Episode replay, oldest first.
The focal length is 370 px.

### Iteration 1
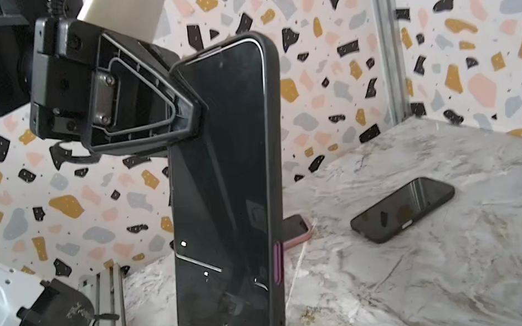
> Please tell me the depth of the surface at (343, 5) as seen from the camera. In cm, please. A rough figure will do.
84

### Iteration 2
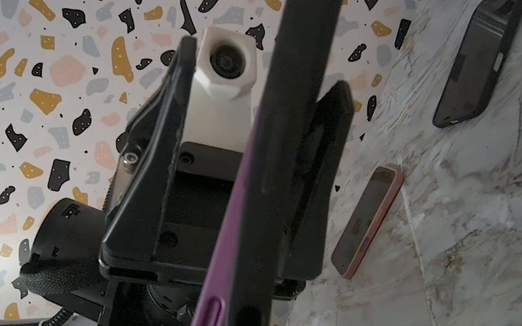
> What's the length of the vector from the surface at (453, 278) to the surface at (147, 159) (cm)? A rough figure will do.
30
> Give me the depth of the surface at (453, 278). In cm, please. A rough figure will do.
32
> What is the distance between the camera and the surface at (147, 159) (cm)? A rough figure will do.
13

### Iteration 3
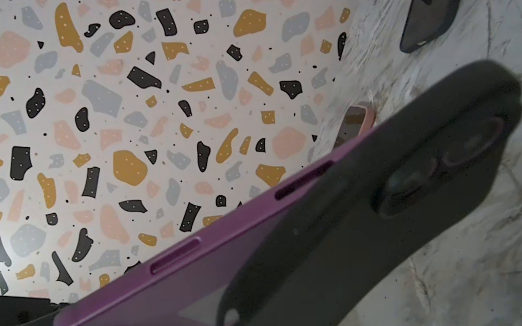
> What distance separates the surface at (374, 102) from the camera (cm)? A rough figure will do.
48

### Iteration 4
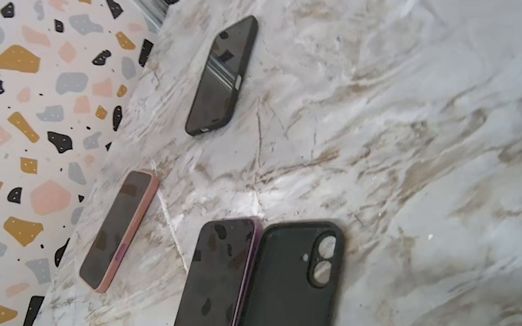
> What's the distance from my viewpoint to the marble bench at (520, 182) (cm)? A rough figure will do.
22
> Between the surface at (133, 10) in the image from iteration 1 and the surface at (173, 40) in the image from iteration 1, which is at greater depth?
surface at (173, 40) in the image from iteration 1
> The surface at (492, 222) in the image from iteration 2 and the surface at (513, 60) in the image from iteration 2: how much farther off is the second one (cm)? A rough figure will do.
8
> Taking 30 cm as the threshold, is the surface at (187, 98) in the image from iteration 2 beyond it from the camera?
no
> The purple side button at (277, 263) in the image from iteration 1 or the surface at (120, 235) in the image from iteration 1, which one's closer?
purple side button at (277, 263) in the image from iteration 1
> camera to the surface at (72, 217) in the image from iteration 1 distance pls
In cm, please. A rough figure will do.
71
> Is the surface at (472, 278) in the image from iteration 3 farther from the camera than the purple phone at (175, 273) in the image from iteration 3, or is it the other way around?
surface at (472, 278) in the image from iteration 3
